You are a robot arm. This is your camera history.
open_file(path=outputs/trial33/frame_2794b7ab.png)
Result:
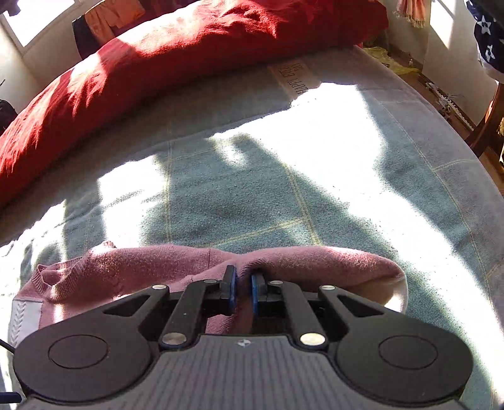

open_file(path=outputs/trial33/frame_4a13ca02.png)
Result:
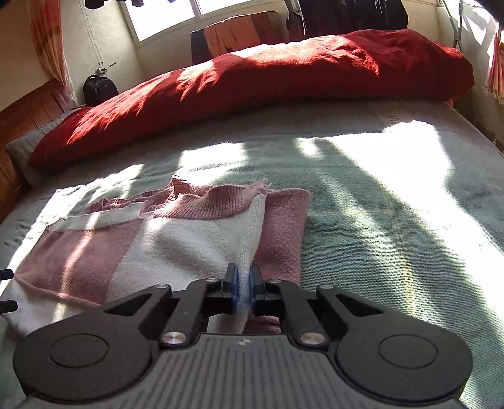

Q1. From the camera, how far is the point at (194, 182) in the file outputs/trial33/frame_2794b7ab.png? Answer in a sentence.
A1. From where the picture was taken, the point at (194, 182) in the file outputs/trial33/frame_2794b7ab.png is about 298 millimetres away.

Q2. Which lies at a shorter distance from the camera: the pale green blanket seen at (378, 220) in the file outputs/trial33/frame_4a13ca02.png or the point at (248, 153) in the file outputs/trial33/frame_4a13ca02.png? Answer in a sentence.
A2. For the pale green blanket seen at (378, 220) in the file outputs/trial33/frame_4a13ca02.png versus the point at (248, 153) in the file outputs/trial33/frame_4a13ca02.png, closer to the camera is the pale green blanket seen at (378, 220) in the file outputs/trial33/frame_4a13ca02.png.

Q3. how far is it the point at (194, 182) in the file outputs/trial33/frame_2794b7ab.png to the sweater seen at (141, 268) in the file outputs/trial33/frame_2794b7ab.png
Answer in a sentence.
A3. The sweater seen at (141, 268) in the file outputs/trial33/frame_2794b7ab.png lies at a distance from the point at (194, 182) in the file outputs/trial33/frame_2794b7ab.png of about 128 millimetres.

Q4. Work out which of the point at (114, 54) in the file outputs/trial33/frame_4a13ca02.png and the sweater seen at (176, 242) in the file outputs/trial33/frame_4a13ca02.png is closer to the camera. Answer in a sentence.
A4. From the camera's viewpoint, the closer of the point at (114, 54) in the file outputs/trial33/frame_4a13ca02.png and the sweater seen at (176, 242) in the file outputs/trial33/frame_4a13ca02.png is the sweater seen at (176, 242) in the file outputs/trial33/frame_4a13ca02.png.

